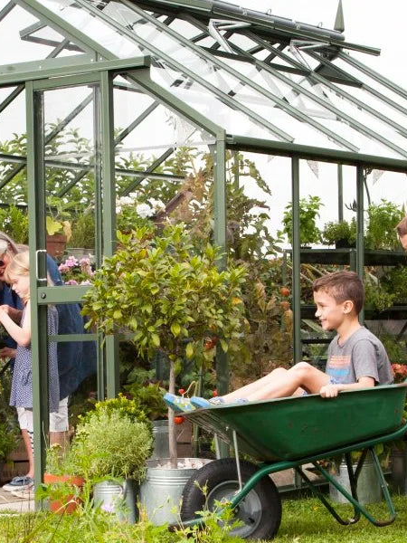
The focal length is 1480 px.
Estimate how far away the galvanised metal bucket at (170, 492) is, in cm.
653.1
